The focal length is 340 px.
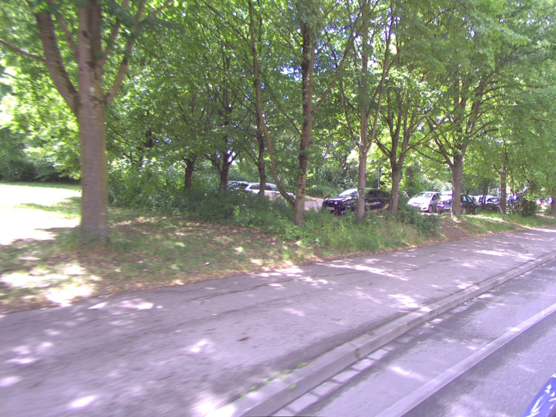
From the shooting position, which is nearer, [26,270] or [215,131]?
[26,270]

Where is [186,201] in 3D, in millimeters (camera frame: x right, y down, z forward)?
(-3512, -272, 13288)

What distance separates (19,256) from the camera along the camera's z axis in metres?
5.67

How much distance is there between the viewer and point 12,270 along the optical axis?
5047 mm

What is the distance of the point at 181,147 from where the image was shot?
35.2 feet

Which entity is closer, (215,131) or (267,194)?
(215,131)

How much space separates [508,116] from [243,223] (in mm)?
11760

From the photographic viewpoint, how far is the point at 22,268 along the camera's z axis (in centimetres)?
512

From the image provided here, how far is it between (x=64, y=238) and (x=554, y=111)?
14.2m

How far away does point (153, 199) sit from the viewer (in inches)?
524

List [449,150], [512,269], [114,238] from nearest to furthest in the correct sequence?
[114,238]
[512,269]
[449,150]

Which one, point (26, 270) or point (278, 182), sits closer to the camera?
point (26, 270)

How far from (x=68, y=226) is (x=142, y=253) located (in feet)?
4.12

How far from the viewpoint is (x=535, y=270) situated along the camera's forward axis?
804 centimetres

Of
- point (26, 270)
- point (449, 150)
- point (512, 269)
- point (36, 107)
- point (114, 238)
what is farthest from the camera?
point (449, 150)

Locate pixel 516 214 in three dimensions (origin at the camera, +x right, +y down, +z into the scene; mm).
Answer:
(15191, 404, 21578)

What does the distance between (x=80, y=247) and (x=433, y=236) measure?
10.7m

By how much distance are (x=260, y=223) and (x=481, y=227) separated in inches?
431

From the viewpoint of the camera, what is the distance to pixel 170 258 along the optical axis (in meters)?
6.32

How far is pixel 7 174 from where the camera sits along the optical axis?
30.6 m

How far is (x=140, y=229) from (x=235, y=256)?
3.05m

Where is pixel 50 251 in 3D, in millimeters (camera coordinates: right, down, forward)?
(-3773, 685, 5829)

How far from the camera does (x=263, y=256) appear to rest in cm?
709
